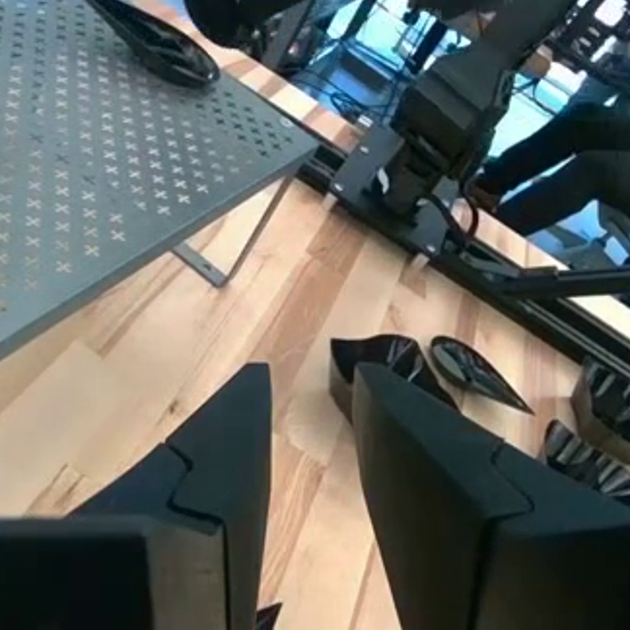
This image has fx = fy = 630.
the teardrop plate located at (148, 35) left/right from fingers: Left by 2.9 inches.
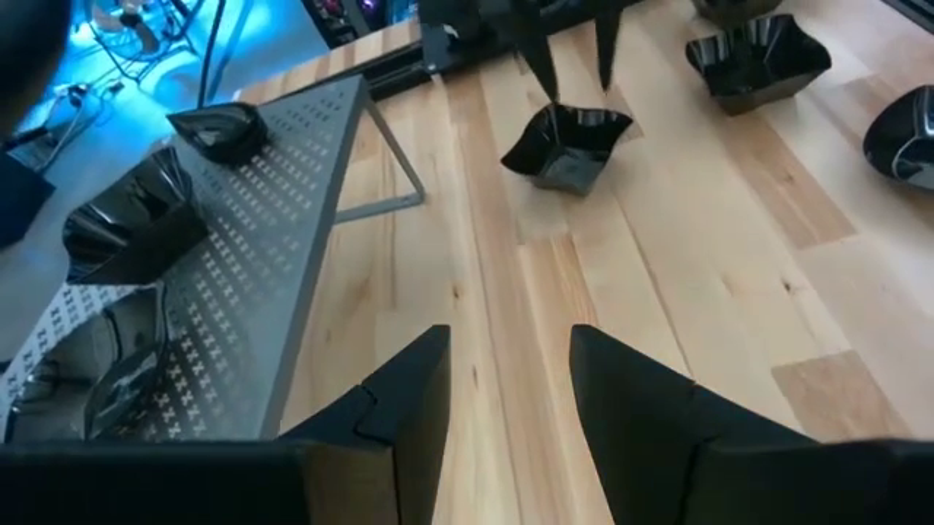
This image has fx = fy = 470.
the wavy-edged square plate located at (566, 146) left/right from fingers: Right by 3.0 inches.
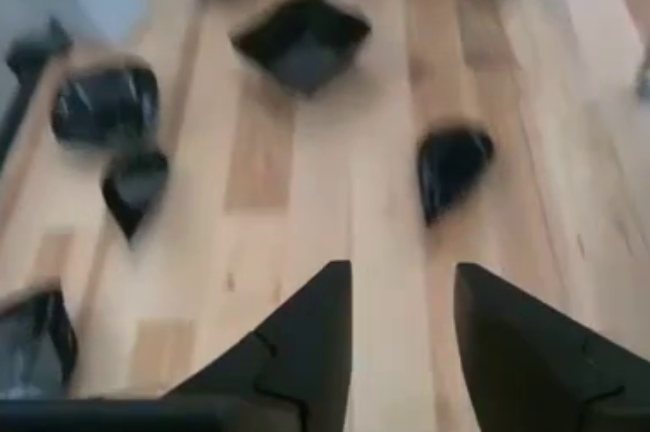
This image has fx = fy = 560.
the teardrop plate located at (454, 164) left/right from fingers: Right by 2.2 inches.
